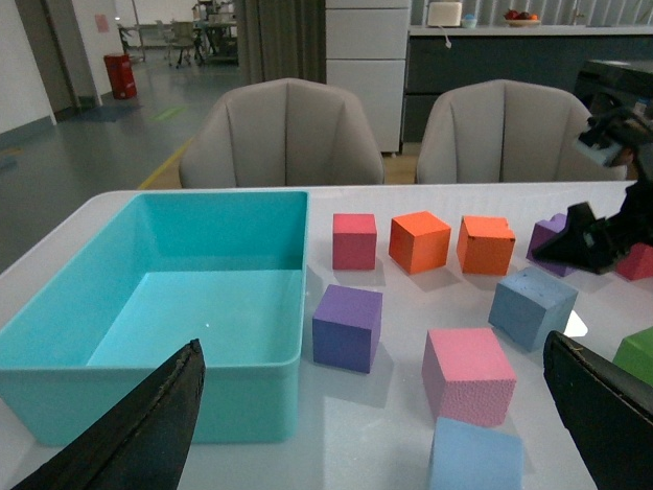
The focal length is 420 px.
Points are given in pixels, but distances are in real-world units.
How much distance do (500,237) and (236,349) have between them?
0.355m

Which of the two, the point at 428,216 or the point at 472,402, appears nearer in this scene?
the point at 472,402

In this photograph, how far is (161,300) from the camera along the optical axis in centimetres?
52.4

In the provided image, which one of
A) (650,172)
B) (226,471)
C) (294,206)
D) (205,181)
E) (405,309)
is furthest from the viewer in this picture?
(205,181)

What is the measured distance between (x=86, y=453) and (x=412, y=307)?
18.57 inches

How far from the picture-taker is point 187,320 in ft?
1.615

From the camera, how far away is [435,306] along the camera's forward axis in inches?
20.23

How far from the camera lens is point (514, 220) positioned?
0.712 metres

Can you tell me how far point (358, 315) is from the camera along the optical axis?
0.401 meters

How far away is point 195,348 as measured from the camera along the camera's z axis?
96 mm

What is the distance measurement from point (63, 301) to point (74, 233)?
0.338 m

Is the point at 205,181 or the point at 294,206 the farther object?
the point at 205,181

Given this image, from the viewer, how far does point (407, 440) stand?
35.6 cm

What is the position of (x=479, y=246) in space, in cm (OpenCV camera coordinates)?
(19.9, 0.1, 54.5)

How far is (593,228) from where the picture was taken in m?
0.423

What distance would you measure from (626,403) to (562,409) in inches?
0.77

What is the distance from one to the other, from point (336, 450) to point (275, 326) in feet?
0.556

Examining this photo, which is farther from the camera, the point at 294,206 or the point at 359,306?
the point at 294,206

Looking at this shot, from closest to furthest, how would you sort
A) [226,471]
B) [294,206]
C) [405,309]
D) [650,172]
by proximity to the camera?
[226,471] < [650,172] < [405,309] < [294,206]

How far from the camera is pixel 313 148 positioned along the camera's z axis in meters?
1.010

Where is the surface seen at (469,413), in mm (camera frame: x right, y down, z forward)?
(122, 143, 352)

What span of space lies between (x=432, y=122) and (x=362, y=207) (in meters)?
0.375

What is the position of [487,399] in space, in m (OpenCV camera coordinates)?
(0.133, 0.128, 0.343)
